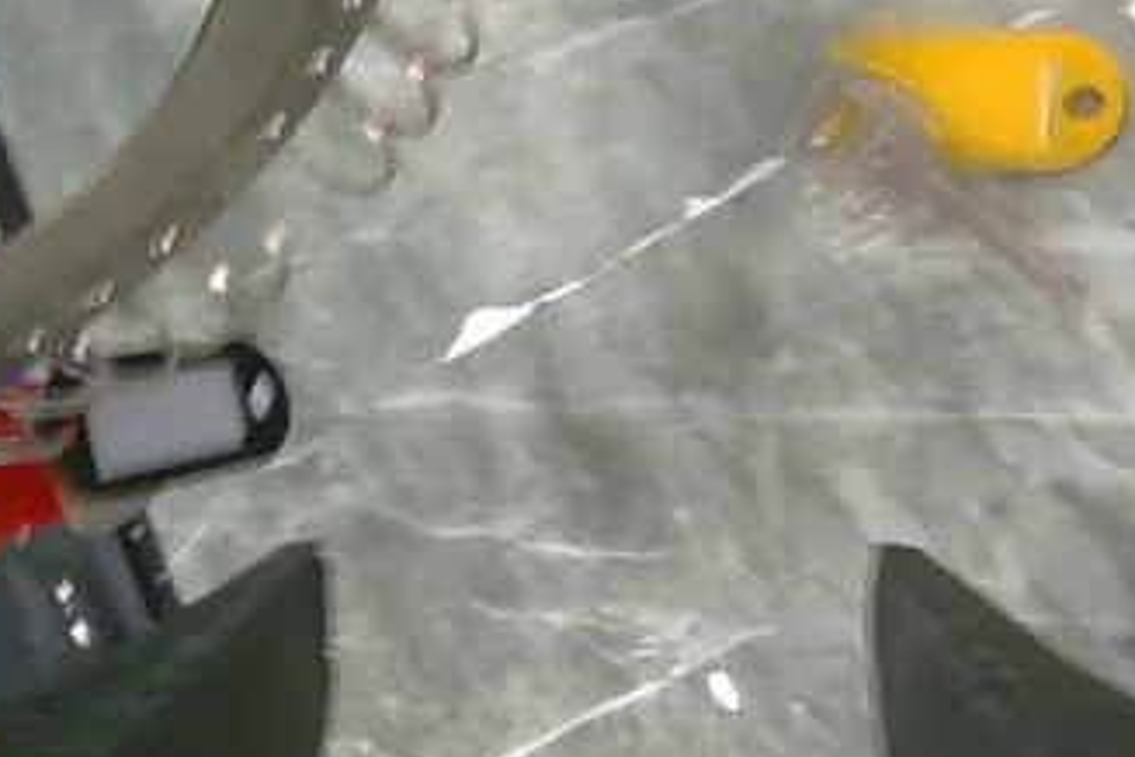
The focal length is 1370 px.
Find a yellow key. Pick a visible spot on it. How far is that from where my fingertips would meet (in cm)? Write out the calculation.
Where the fingertips would meet: pixel (594, 576), depth ≈ 14.9 cm
Yellow key: pixel (1008, 98), depth ≈ 21.2 cm
Ahead = object depth − fingertip depth = 21.2 − 14.9 = 6.3 cm
Right of the fingertips ≈ 6.2 cm
Down from the fingertips ≈ -6.6 cm
Distance = √(ahead² + right² + down²) = √(6.3² + 6.2² + (-6.6)²) = 11.0 cm
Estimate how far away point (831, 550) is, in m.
0.250
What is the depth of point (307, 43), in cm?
15.1
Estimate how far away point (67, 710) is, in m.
0.097
